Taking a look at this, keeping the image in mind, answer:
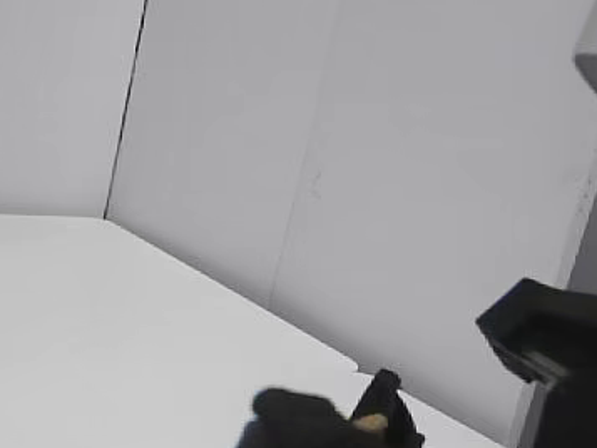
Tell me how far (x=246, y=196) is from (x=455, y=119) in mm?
273

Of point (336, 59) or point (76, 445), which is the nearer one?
point (76, 445)

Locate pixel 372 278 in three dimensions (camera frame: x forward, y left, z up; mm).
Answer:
(886, -80, -59)

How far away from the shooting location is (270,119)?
0.966 meters

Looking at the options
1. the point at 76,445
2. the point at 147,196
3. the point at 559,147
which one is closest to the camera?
the point at 76,445

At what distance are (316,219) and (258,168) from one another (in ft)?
0.340

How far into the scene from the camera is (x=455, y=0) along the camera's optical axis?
845mm

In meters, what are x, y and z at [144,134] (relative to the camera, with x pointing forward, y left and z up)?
(1.074, 0.201, 0.117)

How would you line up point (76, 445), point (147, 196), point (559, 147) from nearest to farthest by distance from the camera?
point (76, 445), point (559, 147), point (147, 196)

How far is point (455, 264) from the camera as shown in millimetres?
835

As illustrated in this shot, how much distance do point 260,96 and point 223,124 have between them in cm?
6.2

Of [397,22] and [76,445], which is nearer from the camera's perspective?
[76,445]

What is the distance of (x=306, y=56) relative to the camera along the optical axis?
3.087 ft

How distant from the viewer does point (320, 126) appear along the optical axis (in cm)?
92.9

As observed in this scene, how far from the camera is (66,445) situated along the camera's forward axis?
0.520 m

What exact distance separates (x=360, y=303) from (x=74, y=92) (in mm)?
429

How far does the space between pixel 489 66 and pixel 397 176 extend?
0.144 m

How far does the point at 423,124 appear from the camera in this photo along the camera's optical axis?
858mm

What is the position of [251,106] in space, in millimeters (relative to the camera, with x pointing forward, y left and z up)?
(981, 56, 140)

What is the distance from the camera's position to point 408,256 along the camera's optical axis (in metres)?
0.863

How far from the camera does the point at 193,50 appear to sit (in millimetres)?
1027

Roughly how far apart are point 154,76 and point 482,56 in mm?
436
